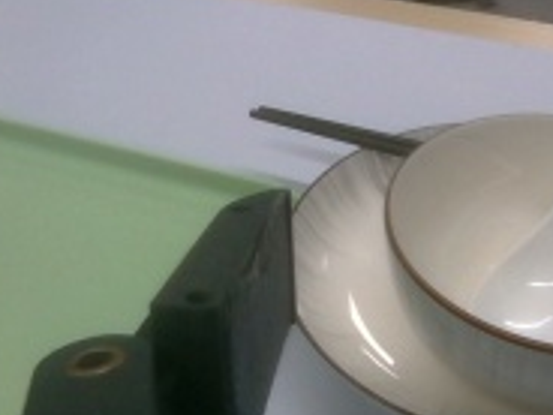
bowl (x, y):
<470, 205>
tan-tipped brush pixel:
Not in frame.
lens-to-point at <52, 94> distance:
445 millimetres.
